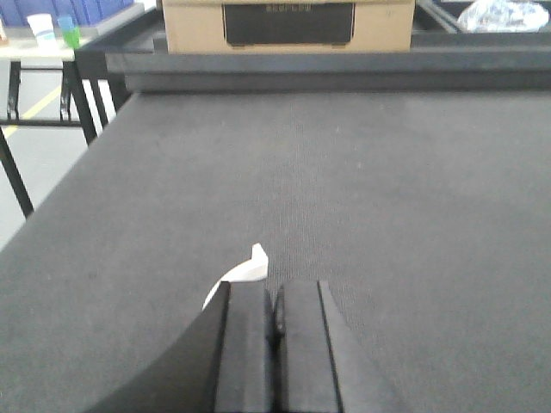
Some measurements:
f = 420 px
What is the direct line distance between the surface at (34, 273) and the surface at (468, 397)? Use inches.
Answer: 16.8 in.
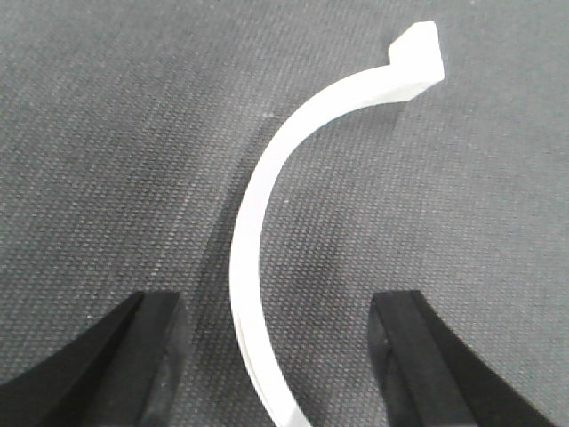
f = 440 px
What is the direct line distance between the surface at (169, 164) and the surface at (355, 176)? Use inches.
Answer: 2.9 in.
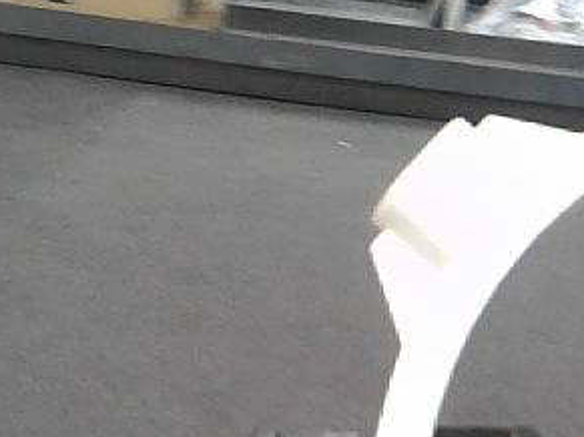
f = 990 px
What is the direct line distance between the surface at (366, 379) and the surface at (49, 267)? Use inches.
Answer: 11.4 in.
